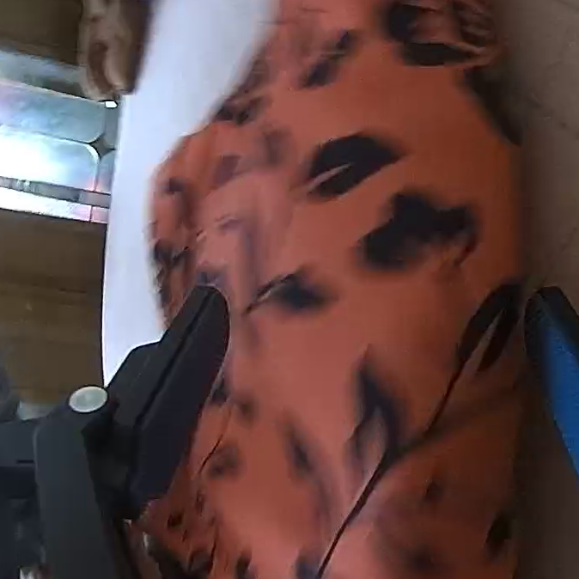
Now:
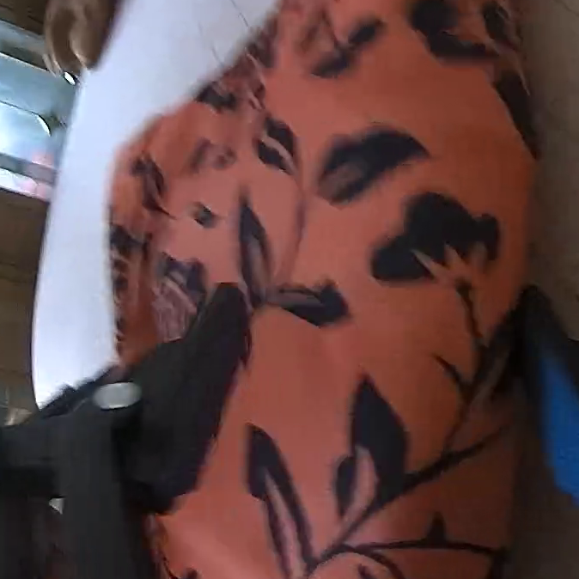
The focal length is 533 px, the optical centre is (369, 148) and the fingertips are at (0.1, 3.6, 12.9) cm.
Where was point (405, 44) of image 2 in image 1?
[379, 49]
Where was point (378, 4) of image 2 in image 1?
[352, 14]
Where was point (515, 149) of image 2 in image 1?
[493, 139]
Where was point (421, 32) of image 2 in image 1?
[393, 37]
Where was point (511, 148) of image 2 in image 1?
[488, 138]
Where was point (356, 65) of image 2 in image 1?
[337, 74]
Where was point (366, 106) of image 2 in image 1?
[348, 112]
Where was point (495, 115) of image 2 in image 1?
[470, 109]
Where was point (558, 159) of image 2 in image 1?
[539, 143]
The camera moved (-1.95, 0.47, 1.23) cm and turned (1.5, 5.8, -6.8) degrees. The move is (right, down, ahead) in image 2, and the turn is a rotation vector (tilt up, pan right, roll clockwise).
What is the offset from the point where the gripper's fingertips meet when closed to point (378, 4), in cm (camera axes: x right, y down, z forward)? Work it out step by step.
Same point in image 1: (352, 14)
Lens distortion: small
Corrected for the turn = (352, 14) rotated by (-1.5, -5.8, 6.8) degrees = (313, 24)
Parallax in x = 313 - 378 = -65 px
Pixels from centre = 313 - 369 = -56 px
Depth = (focal length · move right - pixels from centre · move ahead) / parallax = (533 · (-1.95) - (-56) · 1.23) / (-65) = (-1039.35 - (-68.88)) / (-65) = -970.47 / (-65) = 14.9 cm
Right of the camera = (x - centre x) · depth / focal length = (378 - 369) · 14.9 / 533 = 0.3 cm
Down from the camera = (y - centre y) · depth / focal length = (4 - 148) · 14.9 / 533 = -4.0 cm
Offset = (right, down, depth) - fingertips = (0.3, -4.0, 14.9) - (0.1, 3.6, 12.9) = (0.2, -7.6, 2.0) cm
If I closed now, would that point be between the fingertips? no
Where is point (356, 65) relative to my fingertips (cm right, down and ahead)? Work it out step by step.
Same point in image 1: (337, 74)
Lens distortion: small
Corrected for the turn = (337, 74) rotated by (-1.5, -5.8, 6.8) degrees = (291, 81)
Parallax in x = 291 - 356 = -65 px
Pixels from centre = 291 - 369 = -78 px
Depth = (focal length · move right - pixels from centre · move ahead) / parallax = (533 · (-1.95) - (-78) · 1.23) / (-65) = (-1039.35 - (-95.94)) / (-65) = -943.41 / (-65) = 14.5 cm
Right of the camera = (x - centre x) · depth / focal length = (356 - 369) · 14.5 / 533 = -0.4 cm
Down from the camera = (y - centre y) · depth / focal length = (65 - 148) · 14.5 / 533 = -2.3 cm
Offset = (right, down, depth) - fingertips = (-0.4, -2.3, 14.5) - (0.1, 3.6, 12.9) = (-0.5, -5.9, 1.6) cm
If I closed now, would that point be between the fingertips? no
